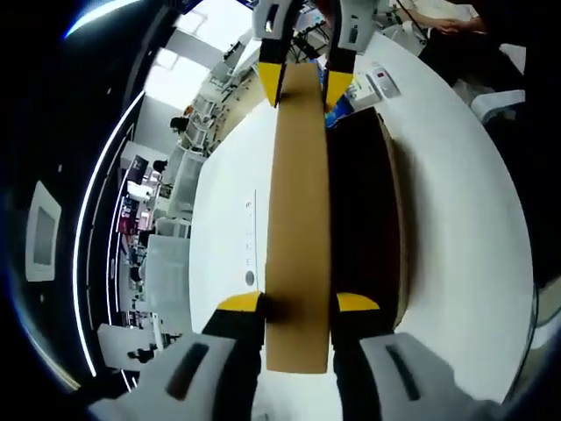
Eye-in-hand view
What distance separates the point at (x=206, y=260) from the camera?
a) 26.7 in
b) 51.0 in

a

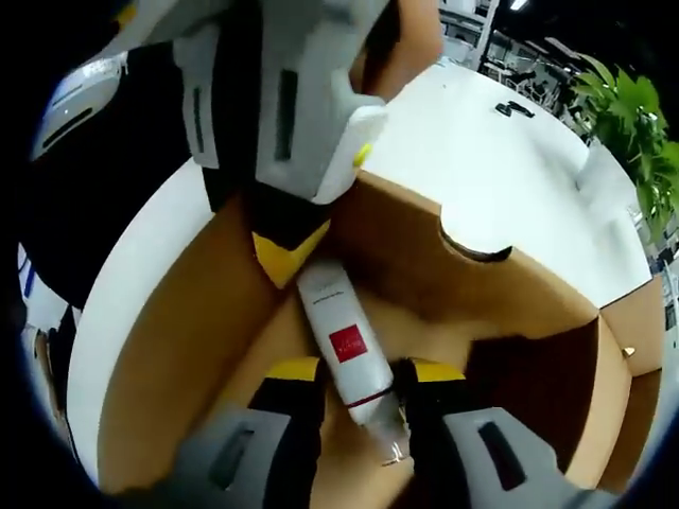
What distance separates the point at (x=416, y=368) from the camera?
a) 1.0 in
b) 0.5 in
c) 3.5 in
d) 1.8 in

c

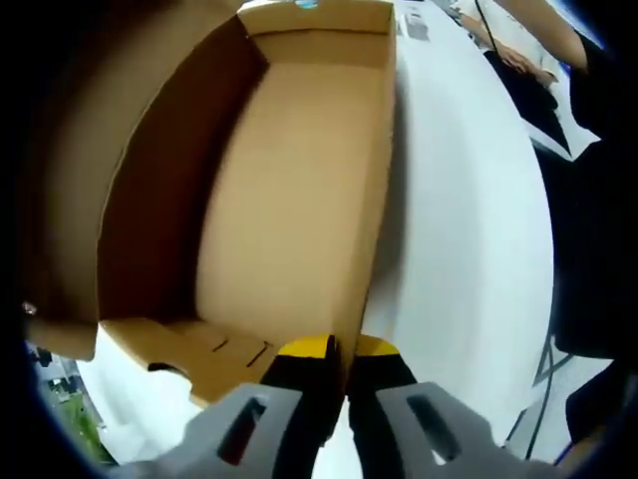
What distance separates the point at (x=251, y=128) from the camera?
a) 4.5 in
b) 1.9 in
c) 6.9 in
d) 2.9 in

c

